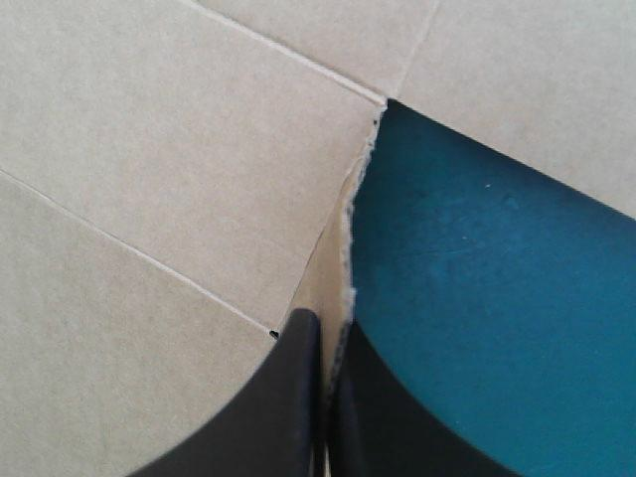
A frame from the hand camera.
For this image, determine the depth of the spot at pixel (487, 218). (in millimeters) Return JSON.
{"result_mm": 171}
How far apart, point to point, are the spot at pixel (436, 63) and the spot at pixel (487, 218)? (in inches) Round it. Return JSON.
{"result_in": 2}
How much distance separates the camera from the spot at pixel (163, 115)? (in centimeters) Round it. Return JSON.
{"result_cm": 19}
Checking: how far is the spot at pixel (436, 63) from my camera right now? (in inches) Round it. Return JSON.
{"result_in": 6}
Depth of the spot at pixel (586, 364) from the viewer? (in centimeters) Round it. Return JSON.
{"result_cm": 18}
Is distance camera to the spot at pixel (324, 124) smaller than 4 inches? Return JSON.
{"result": false}
